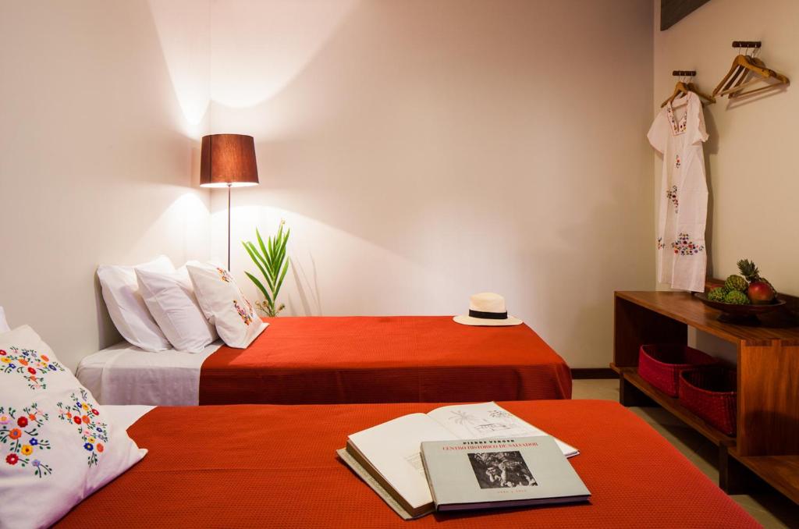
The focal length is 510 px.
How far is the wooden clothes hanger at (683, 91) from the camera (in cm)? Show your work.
Edges: (660, 104), (715, 101)
Actual size ≈ 33.8 cm
Size in the image = √((715 - 660)² + (104 - 101)²) = 55 px
Depth = focal length × actual size / size in the image = 510 × 33.8 / 55 = 313.4 cm
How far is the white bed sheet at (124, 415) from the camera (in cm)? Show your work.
Edges: (101, 408), (155, 408)
Actual size ≈ 16.5 cm
Size in the image = 155 - 101 = 54 px
Depth = focal length × actual size / size in the image = 510 × 16.5 / 54 = 155.8 cm
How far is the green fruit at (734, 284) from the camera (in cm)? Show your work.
Edges: (724, 279), (748, 285)
Actual size ≈ 11.1 cm
Size in the image = √((748 - 724)² + (285 - 279)²) = 25 px
Depth = focal length × actual size / size in the image = 510 × 11.1 / 25 = 226.4 cm
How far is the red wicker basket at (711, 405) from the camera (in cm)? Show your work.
Edges: (729, 364), (729, 436)
Actual size ≈ 34.7 cm
Size in the image = 436 - 364 = 72 px
Depth = focal length × actual size / size in the image = 510 × 34.7 / 72 = 245.8 cm
